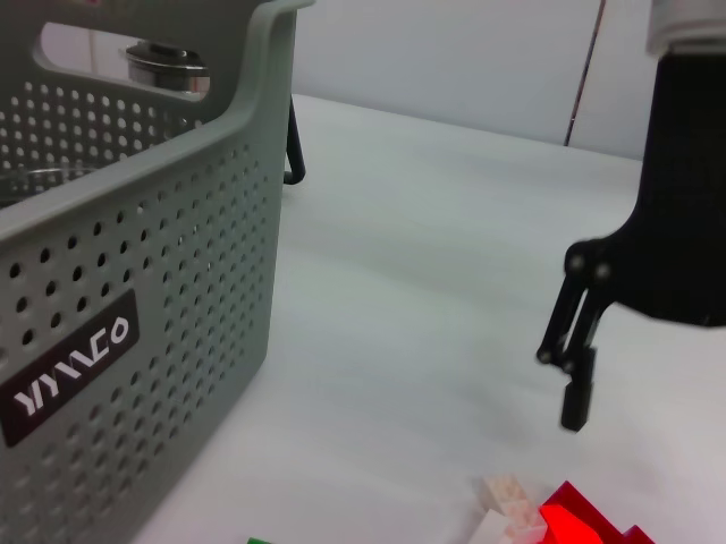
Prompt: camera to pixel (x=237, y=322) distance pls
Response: 31.4 centimetres

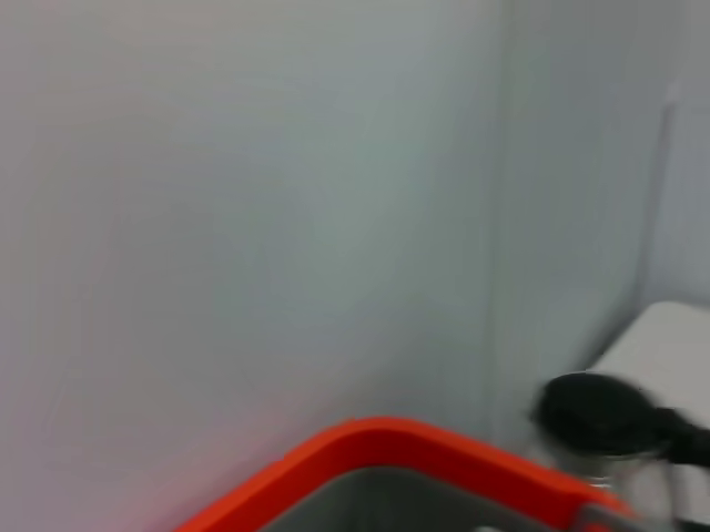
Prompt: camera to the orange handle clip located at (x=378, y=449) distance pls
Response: 33.1 centimetres

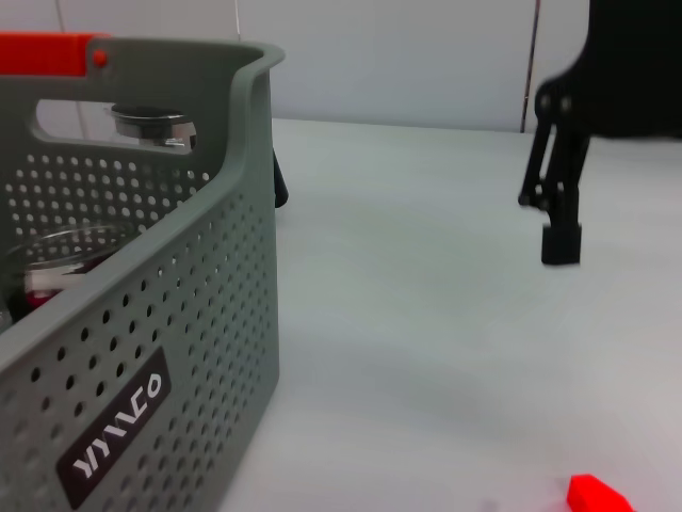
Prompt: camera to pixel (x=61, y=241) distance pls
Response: 39.3 centimetres

